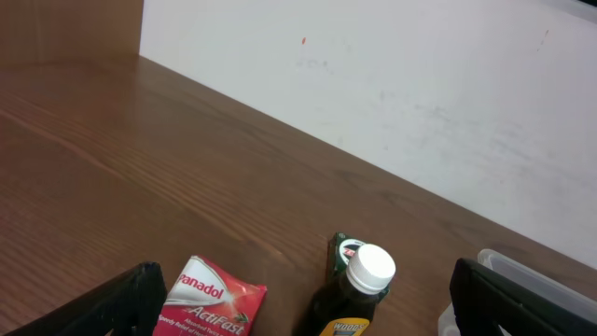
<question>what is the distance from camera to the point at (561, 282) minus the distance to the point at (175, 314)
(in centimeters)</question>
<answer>28.6 cm, approximately.</answer>
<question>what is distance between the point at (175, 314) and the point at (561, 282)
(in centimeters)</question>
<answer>Somewhere around 59.1 cm.</answer>
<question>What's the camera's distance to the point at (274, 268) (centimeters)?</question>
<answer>Around 31.5 cm.</answer>
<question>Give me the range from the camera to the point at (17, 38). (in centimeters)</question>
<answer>Around 45.1 cm.</answer>
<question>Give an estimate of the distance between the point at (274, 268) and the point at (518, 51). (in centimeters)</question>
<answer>Just about 49.6 cm.</answer>
